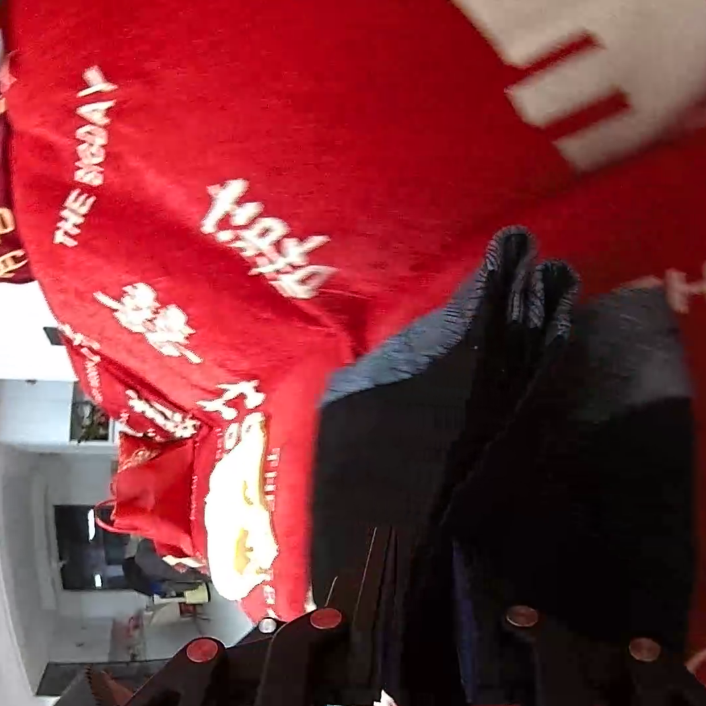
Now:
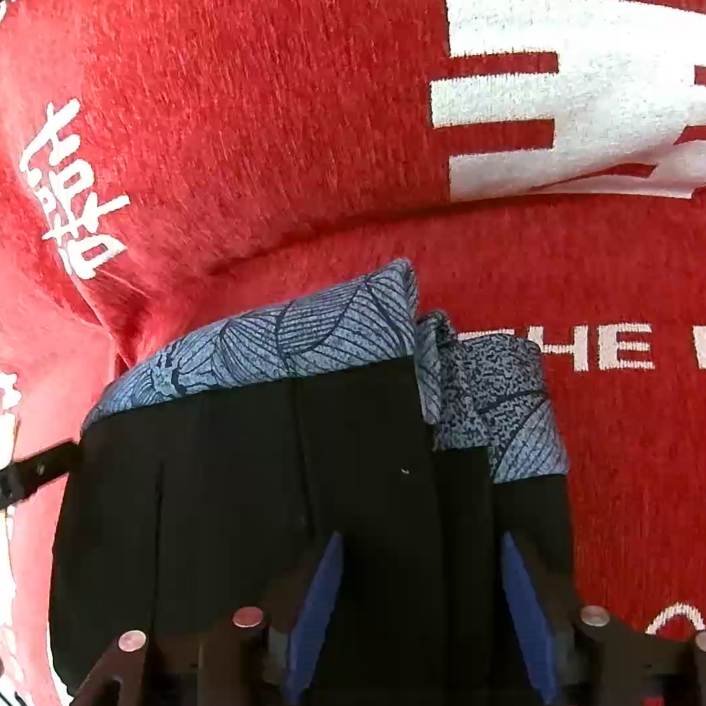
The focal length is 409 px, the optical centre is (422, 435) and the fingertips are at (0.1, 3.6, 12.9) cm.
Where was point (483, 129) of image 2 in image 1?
[569, 114]
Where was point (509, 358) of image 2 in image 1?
[634, 304]
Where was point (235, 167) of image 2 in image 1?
[398, 196]
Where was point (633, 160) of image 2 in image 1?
out of view
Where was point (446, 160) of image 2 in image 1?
[554, 146]
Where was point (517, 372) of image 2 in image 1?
[642, 314]
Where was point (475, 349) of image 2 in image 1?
[607, 301]
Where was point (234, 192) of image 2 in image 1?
[406, 213]
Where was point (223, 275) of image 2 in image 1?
[427, 270]
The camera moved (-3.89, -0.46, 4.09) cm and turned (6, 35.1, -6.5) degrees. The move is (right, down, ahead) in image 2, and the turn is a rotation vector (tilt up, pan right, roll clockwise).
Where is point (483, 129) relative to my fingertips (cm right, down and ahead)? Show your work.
Match in image 1: (569, 114)
Lens distortion: too large to triangulate
Depth by eye: about 13.8 cm
Right of the camera: about 2.6 cm
Down from the camera: about -13.2 cm
Offset = (right, down, depth) - fingertips = (2.6, -13.2, 13.8) - (0.1, 3.6, 12.9) = (2.5, -16.8, 0.9) cm
Between the fingers? no
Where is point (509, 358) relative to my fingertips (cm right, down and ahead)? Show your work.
Match in image 1: (634, 304)
Lens distortion: too large to triangulate
Depth by eye: about 13.6 cm
Right of the camera = (x - centre x) * depth / focal length = (509 - 422) * 13.6 / 409 = 2.9 cm
Down from the camera = (y - centre y) * depth / focal length = (358 - 435) * 13.6 / 409 = -2.6 cm
Offset = (right, down, depth) - fingertips = (2.9, -2.6, 13.6) - (0.1, 3.6, 12.9) = (2.8, -6.2, 0.7) cm
Between the fingers? no
